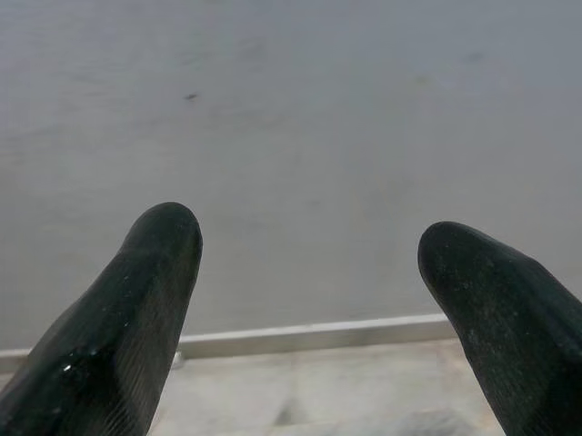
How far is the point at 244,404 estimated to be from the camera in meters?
0.850

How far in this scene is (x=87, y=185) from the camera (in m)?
0.726

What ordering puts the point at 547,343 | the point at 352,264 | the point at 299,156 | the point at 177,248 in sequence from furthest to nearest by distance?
the point at 352,264
the point at 299,156
the point at 177,248
the point at 547,343

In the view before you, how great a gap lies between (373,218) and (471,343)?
0.675 m

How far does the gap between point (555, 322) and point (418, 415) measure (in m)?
0.900

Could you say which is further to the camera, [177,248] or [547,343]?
[177,248]

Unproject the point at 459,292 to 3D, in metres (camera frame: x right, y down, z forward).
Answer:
(0.038, 0.017, 0.085)

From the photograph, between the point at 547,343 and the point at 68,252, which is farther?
the point at 68,252

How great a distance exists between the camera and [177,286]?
8.1 centimetres

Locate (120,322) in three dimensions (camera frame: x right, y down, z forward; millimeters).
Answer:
(-27, 16, 59)

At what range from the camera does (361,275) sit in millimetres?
815

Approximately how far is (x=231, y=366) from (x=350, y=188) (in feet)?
1.789

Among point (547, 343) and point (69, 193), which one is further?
point (69, 193)

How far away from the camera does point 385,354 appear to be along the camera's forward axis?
0.942 m

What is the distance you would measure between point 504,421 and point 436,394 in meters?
0.916

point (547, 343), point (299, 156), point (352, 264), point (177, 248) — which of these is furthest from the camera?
point (352, 264)

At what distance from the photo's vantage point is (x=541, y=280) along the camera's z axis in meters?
0.068

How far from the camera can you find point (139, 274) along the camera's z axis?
0.223ft

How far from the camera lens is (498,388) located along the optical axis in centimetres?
7.1

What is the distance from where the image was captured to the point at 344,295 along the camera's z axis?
84.9 cm

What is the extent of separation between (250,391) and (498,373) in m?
0.897

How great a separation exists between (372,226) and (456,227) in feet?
2.187

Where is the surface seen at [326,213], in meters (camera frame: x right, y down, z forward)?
(0.066, -0.012, 0.731)
